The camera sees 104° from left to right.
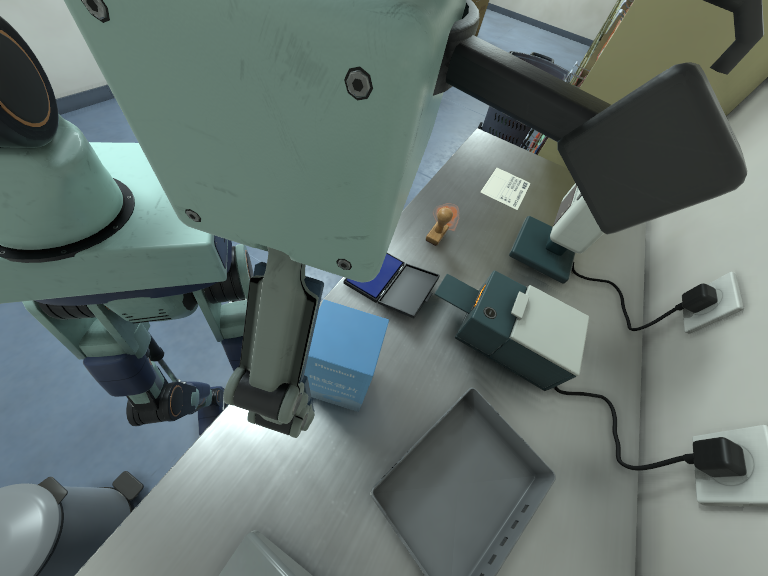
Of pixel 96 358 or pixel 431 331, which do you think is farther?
pixel 96 358

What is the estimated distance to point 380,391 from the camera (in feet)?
1.501

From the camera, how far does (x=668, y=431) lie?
0.446 metres

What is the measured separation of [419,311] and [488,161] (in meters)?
0.586

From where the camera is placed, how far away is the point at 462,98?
3.290 meters

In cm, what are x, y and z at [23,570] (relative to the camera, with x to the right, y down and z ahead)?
(-78.1, 61.2, 65.2)

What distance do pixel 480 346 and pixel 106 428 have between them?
1412mm

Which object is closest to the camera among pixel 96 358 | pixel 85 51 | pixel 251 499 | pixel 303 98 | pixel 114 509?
pixel 303 98

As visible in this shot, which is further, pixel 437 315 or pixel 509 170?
pixel 509 170

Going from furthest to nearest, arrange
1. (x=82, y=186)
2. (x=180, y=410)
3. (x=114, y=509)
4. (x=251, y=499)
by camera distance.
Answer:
(x=114, y=509) → (x=180, y=410) → (x=251, y=499) → (x=82, y=186)

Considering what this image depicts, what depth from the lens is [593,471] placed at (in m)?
0.442

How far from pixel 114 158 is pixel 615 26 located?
1.988 m

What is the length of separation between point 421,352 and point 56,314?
2.074 ft

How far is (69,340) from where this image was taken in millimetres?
562

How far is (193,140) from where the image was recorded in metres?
0.060

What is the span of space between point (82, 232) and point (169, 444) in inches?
44.27

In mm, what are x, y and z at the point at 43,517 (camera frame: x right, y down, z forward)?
(-794, 535, 702)

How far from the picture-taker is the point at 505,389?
0.492 meters

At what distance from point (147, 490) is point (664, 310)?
1584mm

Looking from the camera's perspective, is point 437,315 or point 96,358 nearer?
point 437,315

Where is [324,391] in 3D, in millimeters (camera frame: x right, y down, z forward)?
(-78, 136, 395)

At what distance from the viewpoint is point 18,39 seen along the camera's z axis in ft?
0.864

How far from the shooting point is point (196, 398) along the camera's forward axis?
923mm
